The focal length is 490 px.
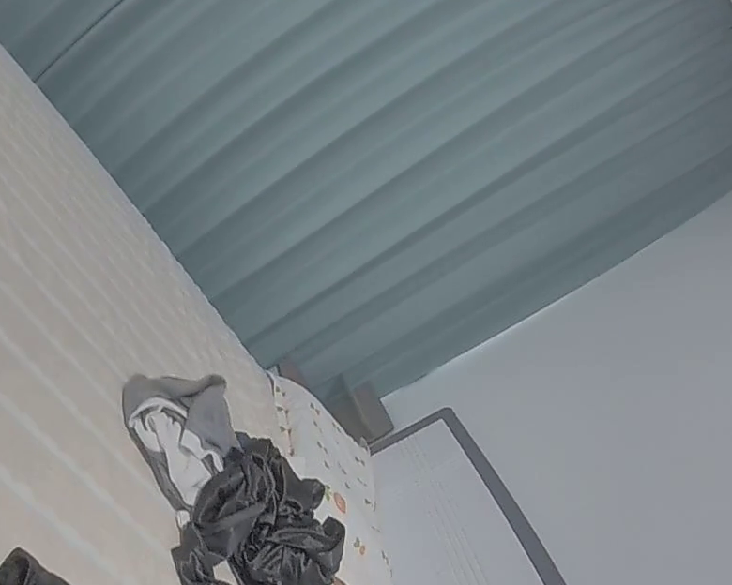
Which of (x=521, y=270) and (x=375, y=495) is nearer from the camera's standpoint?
(x=375, y=495)

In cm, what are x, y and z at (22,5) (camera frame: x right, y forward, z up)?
(-100.1, 131.6, 105.2)

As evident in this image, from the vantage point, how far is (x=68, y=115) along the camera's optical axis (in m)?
1.459

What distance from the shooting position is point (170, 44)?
1.494 metres

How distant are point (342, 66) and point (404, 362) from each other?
3.571ft

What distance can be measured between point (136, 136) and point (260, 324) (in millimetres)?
797

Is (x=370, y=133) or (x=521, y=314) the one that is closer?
(x=370, y=133)

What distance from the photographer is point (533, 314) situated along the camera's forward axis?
6.660 ft

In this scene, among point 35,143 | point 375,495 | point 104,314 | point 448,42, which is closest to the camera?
point 104,314

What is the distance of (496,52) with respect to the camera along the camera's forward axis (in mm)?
1750

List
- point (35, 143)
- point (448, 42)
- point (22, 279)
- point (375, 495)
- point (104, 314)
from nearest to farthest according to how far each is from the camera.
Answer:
point (22, 279) → point (104, 314) → point (35, 143) → point (375, 495) → point (448, 42)

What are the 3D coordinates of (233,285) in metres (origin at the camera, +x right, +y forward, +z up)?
(-0.465, 1.743, 0.035)

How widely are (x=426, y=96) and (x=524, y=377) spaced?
971 millimetres

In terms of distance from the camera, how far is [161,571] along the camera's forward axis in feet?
1.421

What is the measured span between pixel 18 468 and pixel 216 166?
1.435 meters

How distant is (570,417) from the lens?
1441 millimetres

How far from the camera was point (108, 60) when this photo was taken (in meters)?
1.451

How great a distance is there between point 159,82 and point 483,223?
1207 mm

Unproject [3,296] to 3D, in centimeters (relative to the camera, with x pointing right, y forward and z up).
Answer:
(-39.9, 45.7, 1.8)

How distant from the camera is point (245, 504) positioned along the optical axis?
566 mm

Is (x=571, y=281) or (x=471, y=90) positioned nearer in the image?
(x=471, y=90)

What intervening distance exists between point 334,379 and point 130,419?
1.435 meters

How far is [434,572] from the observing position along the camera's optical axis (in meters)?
1.109
